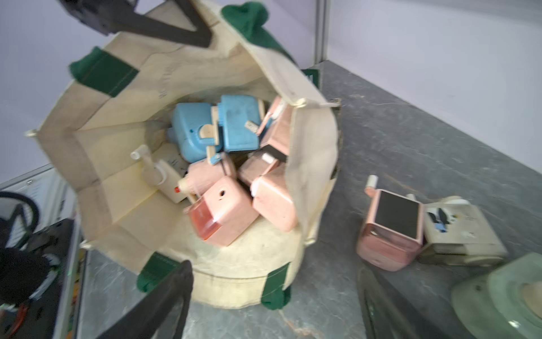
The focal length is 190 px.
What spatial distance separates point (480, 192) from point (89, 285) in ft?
2.028

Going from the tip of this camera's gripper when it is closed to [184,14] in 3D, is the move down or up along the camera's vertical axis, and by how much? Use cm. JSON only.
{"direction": "up", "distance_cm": 17.5}

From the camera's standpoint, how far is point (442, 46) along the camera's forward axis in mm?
365

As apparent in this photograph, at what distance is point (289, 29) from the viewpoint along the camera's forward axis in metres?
0.571

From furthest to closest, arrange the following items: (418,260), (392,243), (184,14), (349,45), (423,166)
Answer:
(349,45)
(423,166)
(418,260)
(392,243)
(184,14)

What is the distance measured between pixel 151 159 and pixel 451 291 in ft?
1.389

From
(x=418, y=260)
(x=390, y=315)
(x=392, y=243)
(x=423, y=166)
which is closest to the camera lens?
(x=390, y=315)

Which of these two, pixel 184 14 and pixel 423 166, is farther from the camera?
pixel 423 166

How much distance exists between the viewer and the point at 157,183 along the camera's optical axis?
0.289 metres

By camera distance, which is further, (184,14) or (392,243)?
(392,243)

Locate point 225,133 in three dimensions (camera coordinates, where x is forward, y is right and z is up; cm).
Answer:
(27.5, -6.7, 4.4)

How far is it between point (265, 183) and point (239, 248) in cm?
10.1

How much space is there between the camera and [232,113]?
0.917 ft

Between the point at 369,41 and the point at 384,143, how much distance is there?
0.288 m

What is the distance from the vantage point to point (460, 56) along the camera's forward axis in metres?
0.346

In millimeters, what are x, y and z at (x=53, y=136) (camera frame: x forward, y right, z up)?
(188, -217, 27)

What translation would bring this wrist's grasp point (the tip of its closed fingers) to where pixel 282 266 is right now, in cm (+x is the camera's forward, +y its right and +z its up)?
(13.9, 1.3, -6.5)

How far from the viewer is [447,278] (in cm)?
23.7

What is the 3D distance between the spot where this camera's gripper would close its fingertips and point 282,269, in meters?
0.136

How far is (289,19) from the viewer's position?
0.555 m

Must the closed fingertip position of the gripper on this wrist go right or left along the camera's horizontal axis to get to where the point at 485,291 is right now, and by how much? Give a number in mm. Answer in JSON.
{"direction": "right", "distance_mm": 206}

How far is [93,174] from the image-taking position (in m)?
0.219

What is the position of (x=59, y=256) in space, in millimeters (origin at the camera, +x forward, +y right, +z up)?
(323, -360, -144)

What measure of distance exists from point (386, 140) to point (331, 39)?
39.1 cm

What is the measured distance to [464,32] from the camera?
329mm

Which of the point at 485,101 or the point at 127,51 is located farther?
the point at 485,101

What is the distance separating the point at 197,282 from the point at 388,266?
0.784 feet
